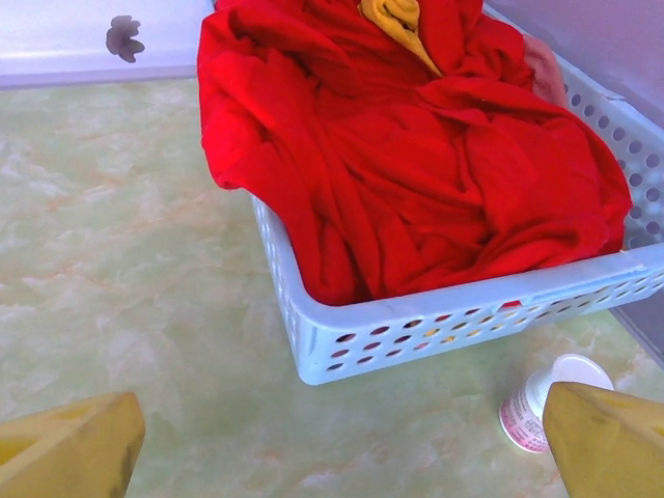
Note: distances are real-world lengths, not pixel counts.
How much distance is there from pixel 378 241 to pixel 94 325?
15.3 cm

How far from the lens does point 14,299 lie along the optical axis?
8.43 inches

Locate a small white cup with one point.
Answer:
[540, 403]

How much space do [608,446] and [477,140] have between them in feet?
0.545

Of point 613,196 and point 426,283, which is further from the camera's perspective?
point 613,196

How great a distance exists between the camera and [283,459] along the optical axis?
0.179m

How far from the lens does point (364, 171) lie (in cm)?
20.9

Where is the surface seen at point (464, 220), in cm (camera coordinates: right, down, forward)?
(6.1, -1.4, 19.0)

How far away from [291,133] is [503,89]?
145mm

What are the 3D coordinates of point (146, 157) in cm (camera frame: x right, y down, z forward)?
(-14.1, -6.9, 30.2)

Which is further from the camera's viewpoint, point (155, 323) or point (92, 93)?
point (92, 93)

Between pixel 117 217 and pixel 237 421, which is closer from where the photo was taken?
pixel 237 421

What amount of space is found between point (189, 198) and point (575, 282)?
0.235 metres

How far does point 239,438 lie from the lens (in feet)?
0.598

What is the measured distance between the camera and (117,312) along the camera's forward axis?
0.709 feet

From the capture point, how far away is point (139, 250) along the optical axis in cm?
24.5

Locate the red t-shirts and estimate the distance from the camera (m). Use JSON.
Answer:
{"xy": [415, 166], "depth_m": 0.201}

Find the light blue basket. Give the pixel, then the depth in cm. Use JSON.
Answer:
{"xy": [436, 327], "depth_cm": 18.2}

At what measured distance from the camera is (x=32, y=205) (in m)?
0.258

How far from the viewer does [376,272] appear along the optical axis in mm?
184
